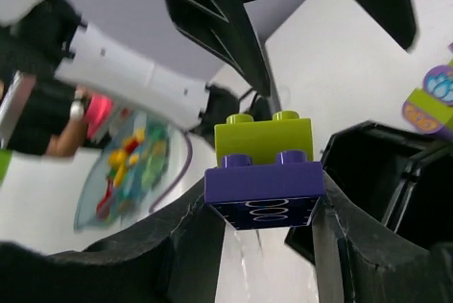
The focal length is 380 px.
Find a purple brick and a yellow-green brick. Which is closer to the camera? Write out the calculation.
Purple brick: pixel (265, 184), depth ~ 10.1 cm
Yellow-green brick: pixel (264, 138), depth ~ 12.1 cm
Comparison: 10.1 < 12.1
Closer to the camera: purple brick
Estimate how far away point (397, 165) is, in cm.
45.2
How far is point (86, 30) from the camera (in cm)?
46.6
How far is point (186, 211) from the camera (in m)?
0.096
